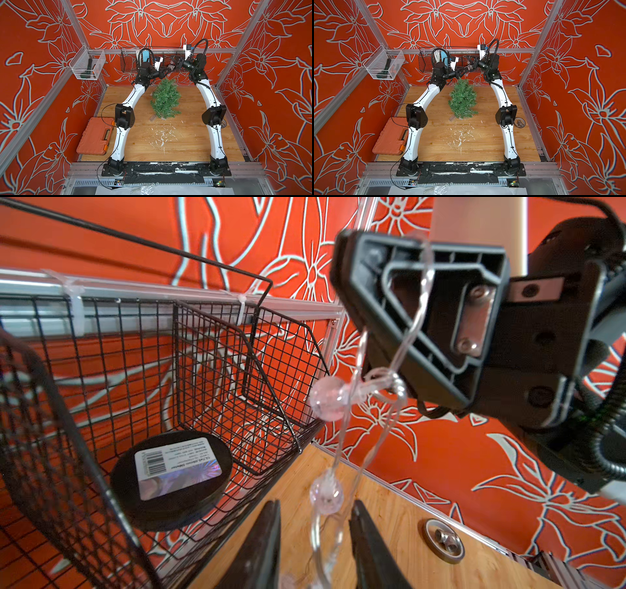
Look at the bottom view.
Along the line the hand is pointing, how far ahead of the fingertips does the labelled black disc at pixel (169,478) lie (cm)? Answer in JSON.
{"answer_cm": 5.6}

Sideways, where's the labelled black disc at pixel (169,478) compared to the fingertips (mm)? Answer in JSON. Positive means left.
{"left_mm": 111}

